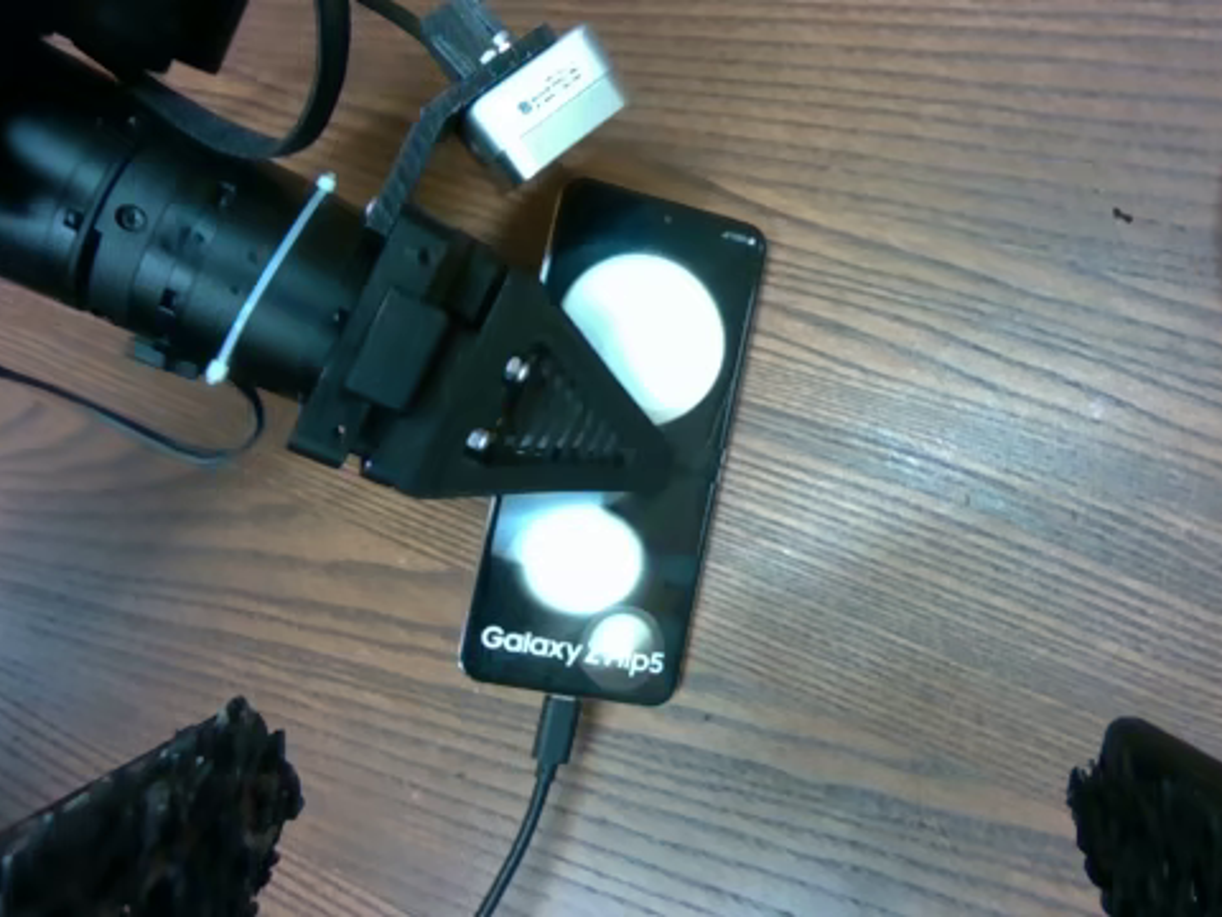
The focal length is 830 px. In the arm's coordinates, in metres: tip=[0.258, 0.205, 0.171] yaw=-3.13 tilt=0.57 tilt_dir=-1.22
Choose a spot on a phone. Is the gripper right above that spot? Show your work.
Phone: at (650, 271)
Going straight down, the gripper lands at: (817, 619)
Gap right in the picture ≈ -0.056 m
Gap up in the picture ≈ 0.118 m
Picture right, in the arm's axes = (cos(yaw), sin(yaw)) = (cos(-3.13), sin(-3.13)) = (-1.000, -0.012)
Picture up, in the arm's axes = (-sin(yaw), cos(yaw)) = (0.012, -1.000)
Move = gap right · picture right + gap up · picture up = -0.056 · (-1.000, -0.012) + 0.118 · (0.012, -1.000) = (0.057, -0.117) m
New position = tip + move = (0.258, 0.205) + (0.057, -0.117) = (0.315, 0.088) m
Length of the move = √(0.057² + (-0.117)²) = 0.130 m
Lined up (within 0.02 m)? 0.130 ≥ 0.02, so no
